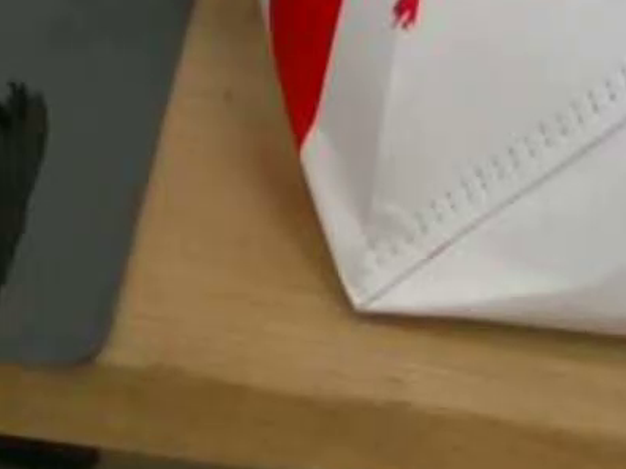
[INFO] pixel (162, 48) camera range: 14.1 inches
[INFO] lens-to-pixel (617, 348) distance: 10.1 inches
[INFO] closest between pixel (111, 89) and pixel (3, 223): pixel (3, 223)
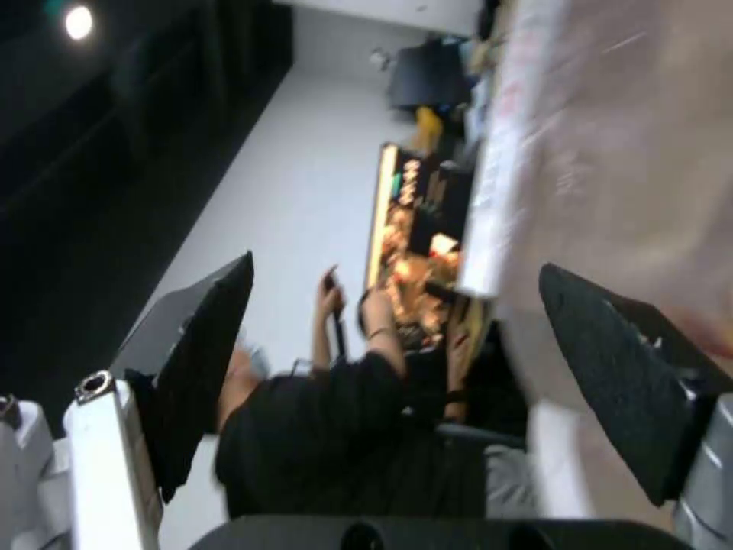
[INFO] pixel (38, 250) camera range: 116.2 inches
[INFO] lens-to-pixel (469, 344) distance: 57.1 inches
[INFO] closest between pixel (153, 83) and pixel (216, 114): pixel (153, 83)
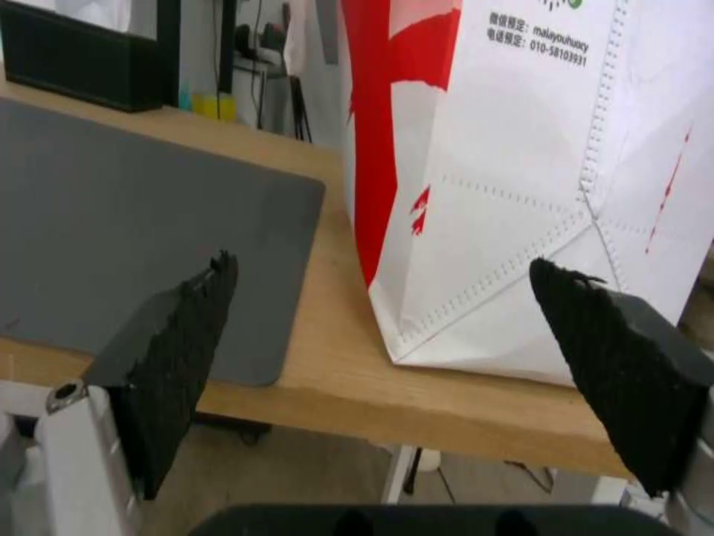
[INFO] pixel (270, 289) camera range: 11.2 inches
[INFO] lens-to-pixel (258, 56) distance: 75.5 inches
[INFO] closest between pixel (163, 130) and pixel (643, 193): pixel (643, 193)
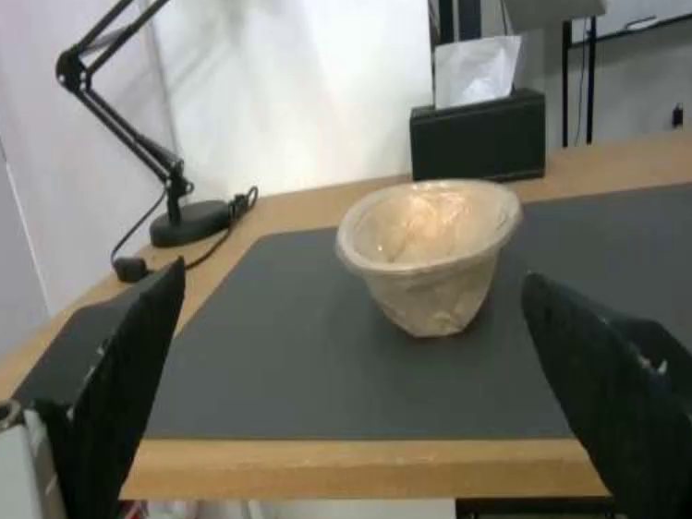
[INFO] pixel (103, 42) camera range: 29.1 inches
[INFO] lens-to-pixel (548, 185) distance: 26.3 inches
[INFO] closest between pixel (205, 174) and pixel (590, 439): pixel (590, 439)
